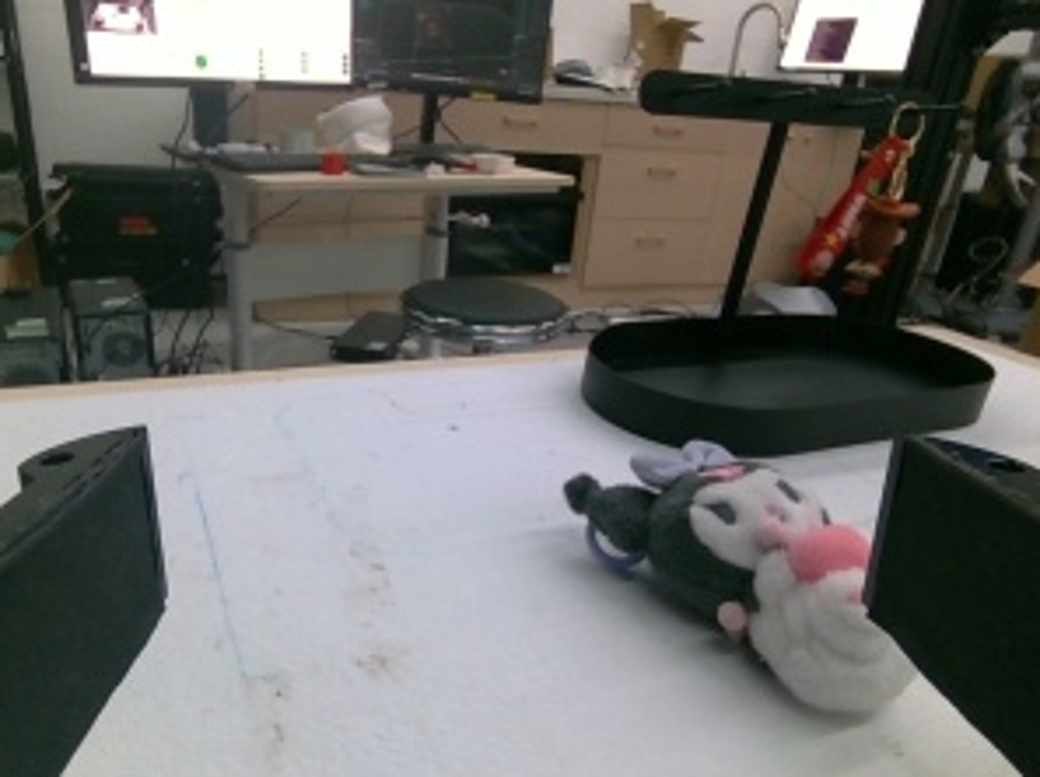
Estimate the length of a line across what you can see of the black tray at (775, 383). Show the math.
Actual span ≈ 25.5 cm
Edge pixels: (583, 385), (989, 385)
Span in the image = 989 − 583 = 406 px
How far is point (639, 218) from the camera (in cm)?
303.0
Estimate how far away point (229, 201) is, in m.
1.81
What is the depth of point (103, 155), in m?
2.76
